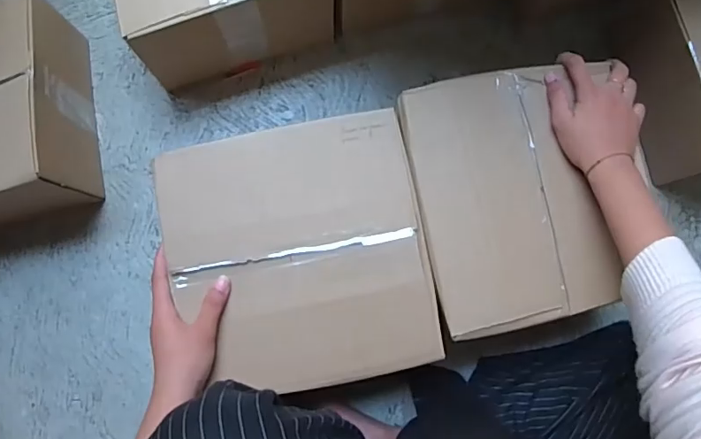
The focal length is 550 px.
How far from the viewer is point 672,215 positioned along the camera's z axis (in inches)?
25.67

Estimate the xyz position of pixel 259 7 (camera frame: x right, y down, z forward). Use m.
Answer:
(-0.091, -0.212, 0.514)

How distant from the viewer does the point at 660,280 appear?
1.186 ft

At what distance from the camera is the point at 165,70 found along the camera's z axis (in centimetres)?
57.6

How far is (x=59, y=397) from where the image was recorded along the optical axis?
62.3cm

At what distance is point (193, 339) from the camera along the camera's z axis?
44.7 centimetres

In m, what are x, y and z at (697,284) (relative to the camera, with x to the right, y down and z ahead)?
(0.260, 0.053, 0.346)

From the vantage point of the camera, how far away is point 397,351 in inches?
18.25

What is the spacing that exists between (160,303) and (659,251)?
0.42 metres

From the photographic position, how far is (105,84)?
657mm

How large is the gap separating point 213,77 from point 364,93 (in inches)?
7.55

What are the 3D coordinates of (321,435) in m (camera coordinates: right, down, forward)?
(-0.015, 0.121, 0.286)

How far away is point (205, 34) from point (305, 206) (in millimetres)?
224

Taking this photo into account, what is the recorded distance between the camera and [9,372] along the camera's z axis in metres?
0.62

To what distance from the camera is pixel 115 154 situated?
0.65 meters
